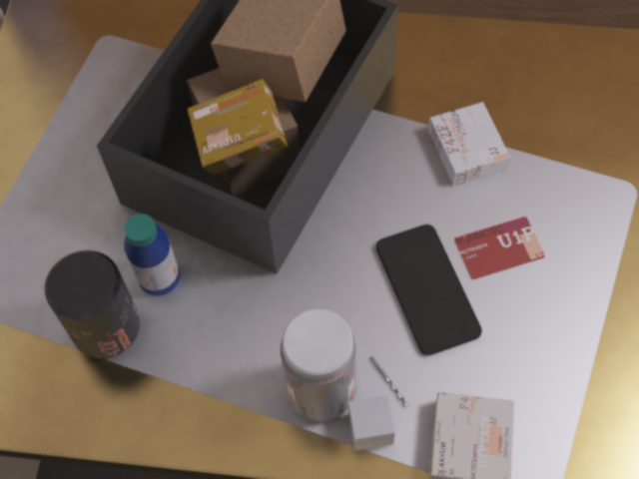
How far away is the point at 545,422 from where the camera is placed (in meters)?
1.02

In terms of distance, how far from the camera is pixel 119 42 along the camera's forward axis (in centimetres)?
125.8

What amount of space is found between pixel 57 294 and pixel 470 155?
470 millimetres

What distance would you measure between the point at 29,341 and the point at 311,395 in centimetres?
32.4

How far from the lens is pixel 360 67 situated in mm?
1081

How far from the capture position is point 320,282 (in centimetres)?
109.7

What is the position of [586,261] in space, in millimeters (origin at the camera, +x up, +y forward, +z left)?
(-24, 1099, -287)

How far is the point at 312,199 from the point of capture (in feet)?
3.65

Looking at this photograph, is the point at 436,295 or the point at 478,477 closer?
the point at 478,477

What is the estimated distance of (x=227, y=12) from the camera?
118.7 centimetres

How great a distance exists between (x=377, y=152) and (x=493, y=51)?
0.20 m

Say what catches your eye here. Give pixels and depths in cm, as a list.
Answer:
- jar [319,364]: 91.3 cm

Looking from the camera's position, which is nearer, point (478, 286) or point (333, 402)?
point (333, 402)

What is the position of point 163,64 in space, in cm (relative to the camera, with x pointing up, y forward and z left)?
(18.7, 109.0, 16.7)

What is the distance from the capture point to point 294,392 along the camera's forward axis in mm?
973

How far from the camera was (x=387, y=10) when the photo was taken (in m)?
1.11

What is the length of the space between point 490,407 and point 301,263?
0.26 meters

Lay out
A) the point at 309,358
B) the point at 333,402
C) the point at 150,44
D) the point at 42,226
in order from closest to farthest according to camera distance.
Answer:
the point at 309,358
the point at 333,402
the point at 42,226
the point at 150,44
